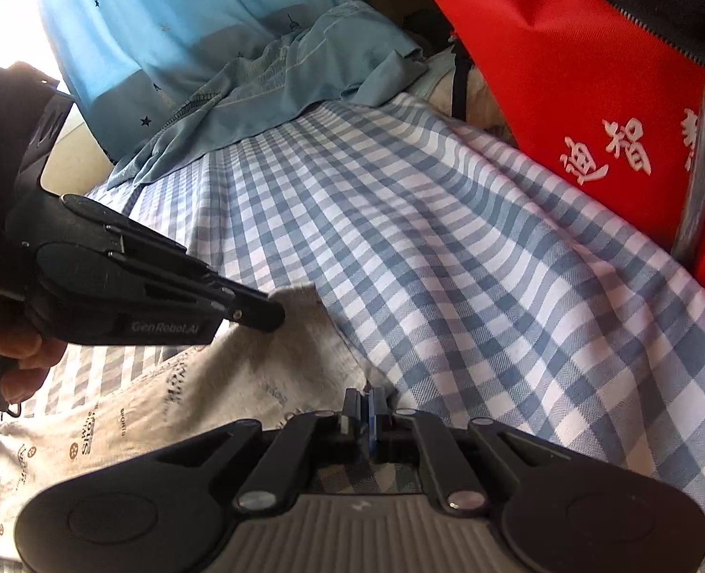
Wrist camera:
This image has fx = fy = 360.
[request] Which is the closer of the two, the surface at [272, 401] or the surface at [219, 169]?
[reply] the surface at [272, 401]
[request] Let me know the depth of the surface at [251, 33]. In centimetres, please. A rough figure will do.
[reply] 88 centimeters
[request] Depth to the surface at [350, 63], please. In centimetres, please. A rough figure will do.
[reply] 72 centimeters
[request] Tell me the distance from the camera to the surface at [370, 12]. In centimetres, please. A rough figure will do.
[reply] 67 centimeters
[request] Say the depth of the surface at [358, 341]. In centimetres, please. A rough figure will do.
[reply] 24 centimeters
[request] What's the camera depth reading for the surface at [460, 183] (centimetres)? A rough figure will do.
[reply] 34 centimeters
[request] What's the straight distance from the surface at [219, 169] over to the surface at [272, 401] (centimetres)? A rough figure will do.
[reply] 51 centimeters
